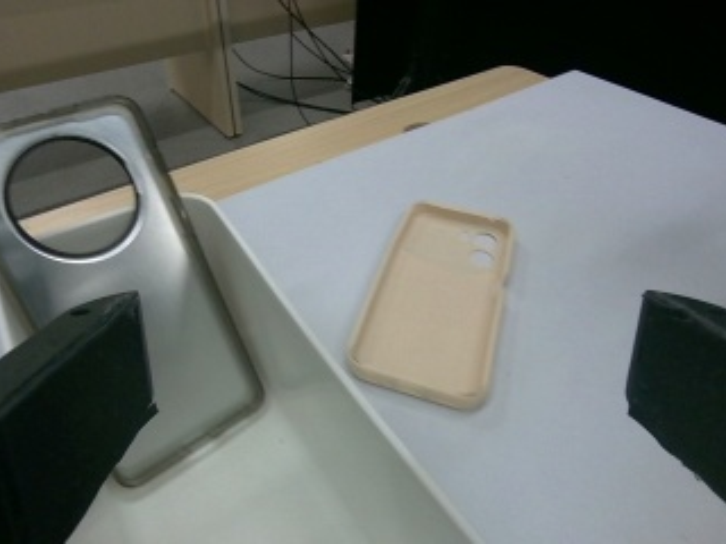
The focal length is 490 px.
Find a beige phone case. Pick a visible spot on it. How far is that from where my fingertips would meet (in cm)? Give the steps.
Where the fingertips would meet: at (390, 304), depth ≈ 11.4 cm
Beige phone case: at (427, 327), depth ≈ 30.9 cm
Ahead = object depth − fingertip depth = 30.9 − 11.4 = 19.5 cm
Right of the fingertips ≈ 4.0 cm
Down from the fingertips ≈ 2.7 cm
Distance = √(ahead² + right² + down²) = √(19.5² + 4.0² + 2.7²) = 20.1 cm
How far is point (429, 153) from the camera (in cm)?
46.6
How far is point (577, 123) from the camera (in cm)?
51.4
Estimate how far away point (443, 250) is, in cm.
36.3
